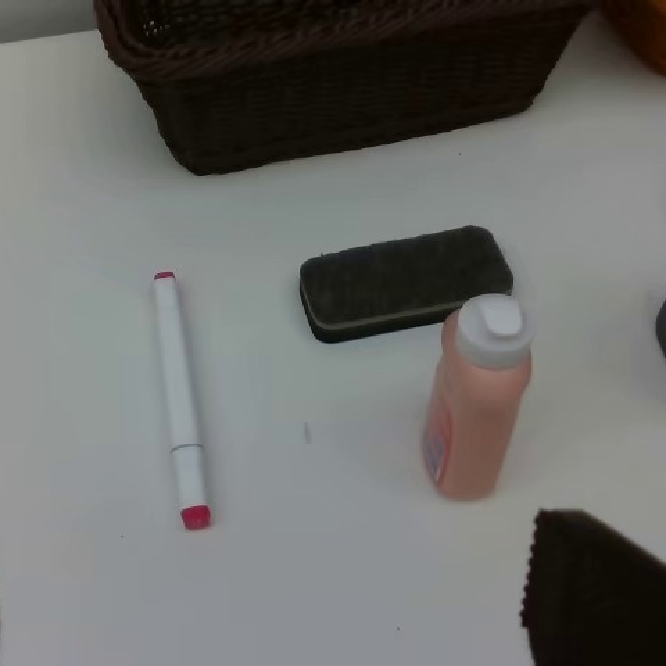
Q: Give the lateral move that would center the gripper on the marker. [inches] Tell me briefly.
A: Should be 1.0 inches to the left.
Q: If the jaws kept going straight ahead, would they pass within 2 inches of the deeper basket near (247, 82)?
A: yes
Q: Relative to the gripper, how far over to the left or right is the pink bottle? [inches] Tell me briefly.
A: 3.7 inches to the right.
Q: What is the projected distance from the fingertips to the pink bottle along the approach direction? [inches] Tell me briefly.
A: Estimated 7.5 inches.
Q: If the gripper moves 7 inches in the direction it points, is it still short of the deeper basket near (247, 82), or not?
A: yes
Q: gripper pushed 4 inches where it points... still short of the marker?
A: yes
